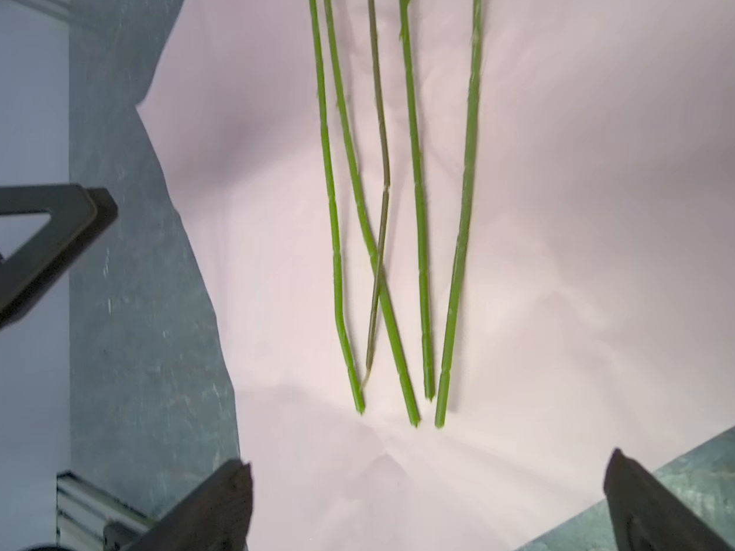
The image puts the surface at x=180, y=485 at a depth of 44.5 centimetres.
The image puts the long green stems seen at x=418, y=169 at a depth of 23.6 centimetres.
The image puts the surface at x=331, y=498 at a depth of 29.4 centimetres.
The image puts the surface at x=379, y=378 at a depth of 26.3 centimetres.
